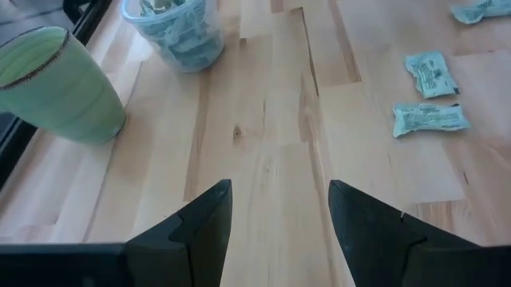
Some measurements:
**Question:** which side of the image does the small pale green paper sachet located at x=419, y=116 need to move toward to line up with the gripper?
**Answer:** Left.

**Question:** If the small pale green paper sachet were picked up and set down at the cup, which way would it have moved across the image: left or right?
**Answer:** Left.

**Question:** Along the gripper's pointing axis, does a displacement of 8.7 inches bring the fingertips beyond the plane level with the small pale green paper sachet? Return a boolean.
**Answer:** True

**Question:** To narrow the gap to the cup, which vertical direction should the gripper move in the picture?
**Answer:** Up.

